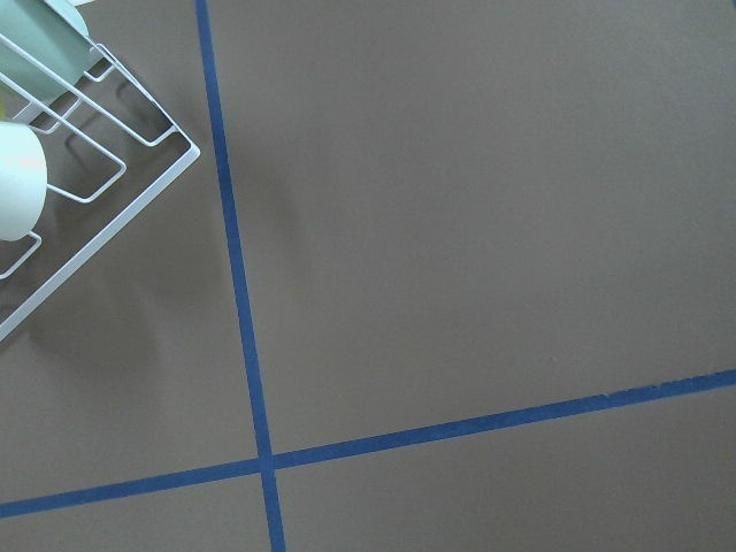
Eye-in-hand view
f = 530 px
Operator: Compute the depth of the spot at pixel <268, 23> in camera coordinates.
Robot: 427 millimetres
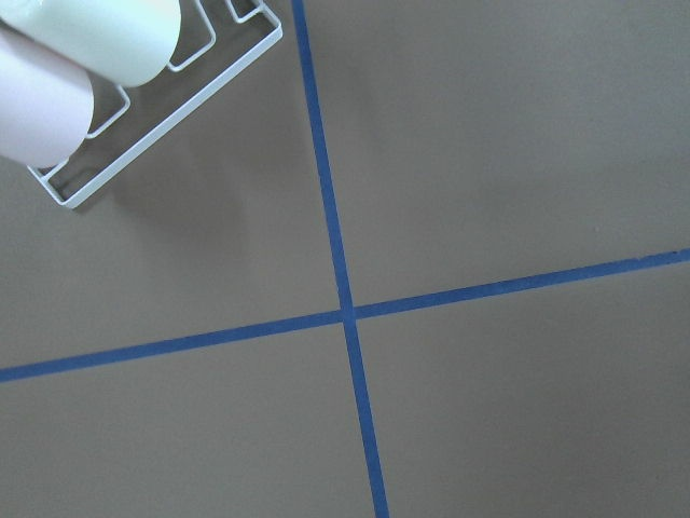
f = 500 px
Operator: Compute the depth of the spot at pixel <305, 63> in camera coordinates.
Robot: 419 millimetres
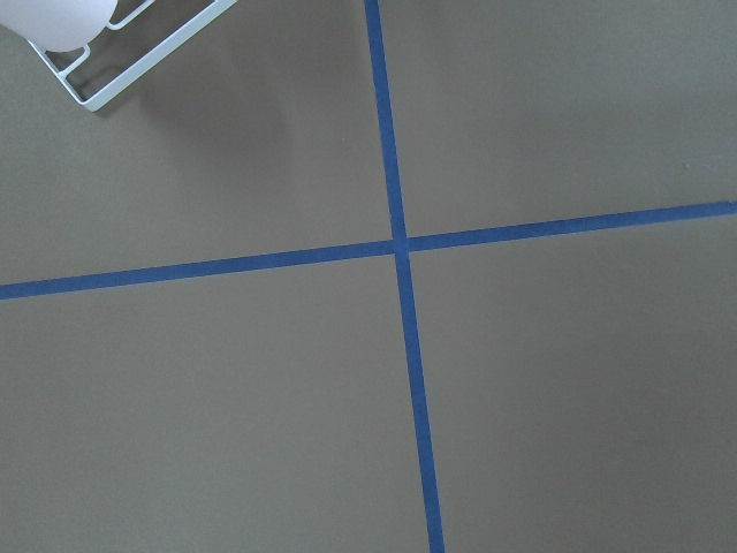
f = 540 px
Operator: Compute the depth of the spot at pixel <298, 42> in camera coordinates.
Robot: 380 millimetres
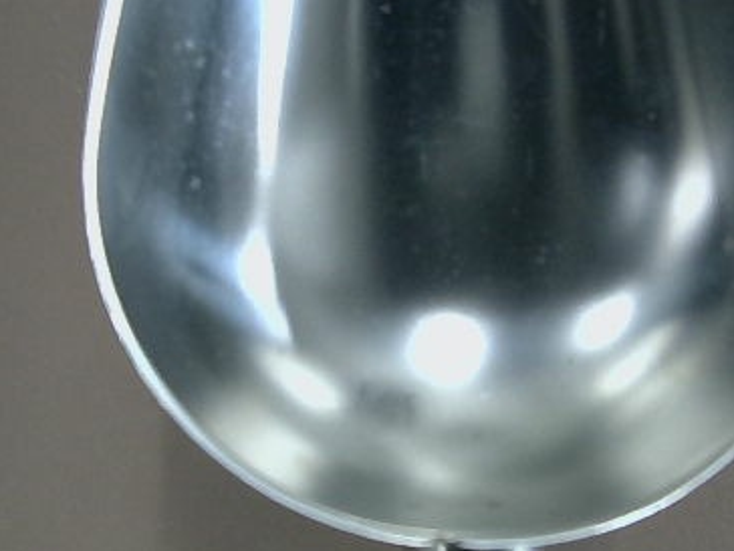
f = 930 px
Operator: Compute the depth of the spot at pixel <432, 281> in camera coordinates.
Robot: 129 millimetres
